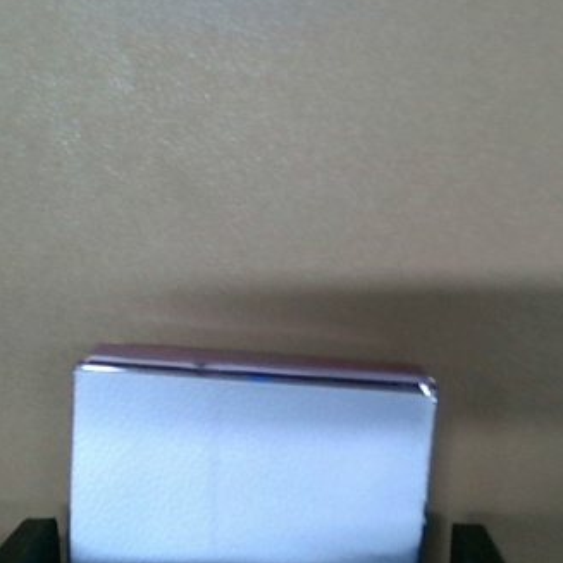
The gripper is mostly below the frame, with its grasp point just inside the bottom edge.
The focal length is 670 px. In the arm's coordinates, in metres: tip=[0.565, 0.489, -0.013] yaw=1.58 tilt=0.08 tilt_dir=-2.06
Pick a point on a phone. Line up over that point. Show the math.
Phone: pixel (250, 529)
Spot straight below the gripper: (261, 539)
Gap right in the picture ≈ 0.001 m
Gap up in the picture ≈ 0.014 m
Picture right, in the arm's axes = (cos(yaw), sin(yaw)) = (cos(1.58), sin(1.58)) = (-0.009, 1.000)
Picture up, in the arm's axes = (-sin(yaw), cos(yaw)) = (-1.000, -0.009)
Move = gap right · picture right + gap up · picture up = 0.001 · (-0.009, 1.000) + 0.014 · (-1.000, -0.009) = (-0.014, 0.001) m
Goal = tip + move = (0.565, 0.489) + (-0.014, 0.001) = (0.551, 0.490) m
Distance to move = √((-0.014)² + 0.001²) = 0.014 m
Lined up before the move (within 0.02 m)? 0.014 < 0.02, so yes
